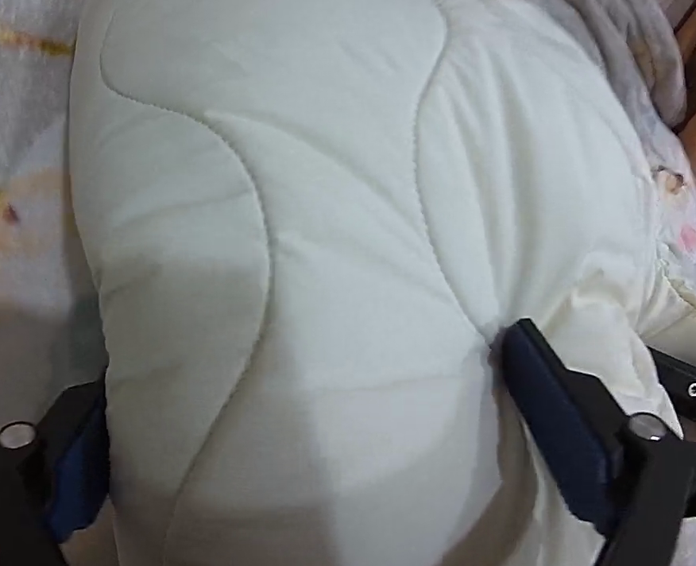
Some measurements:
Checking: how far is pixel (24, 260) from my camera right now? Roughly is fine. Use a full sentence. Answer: Pixel (24, 260) is at a depth of 16 centimeters.
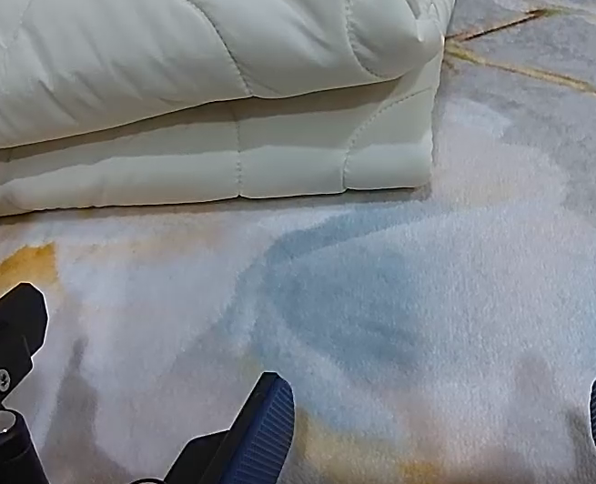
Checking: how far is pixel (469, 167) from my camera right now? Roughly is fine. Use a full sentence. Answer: Pixel (469, 167) is at a depth of 19 centimeters.
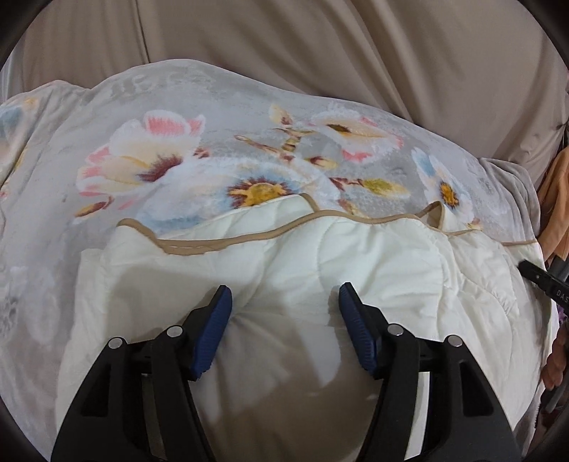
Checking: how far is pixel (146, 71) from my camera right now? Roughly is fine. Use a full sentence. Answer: Pixel (146, 71) is at a depth of 26 centimeters.
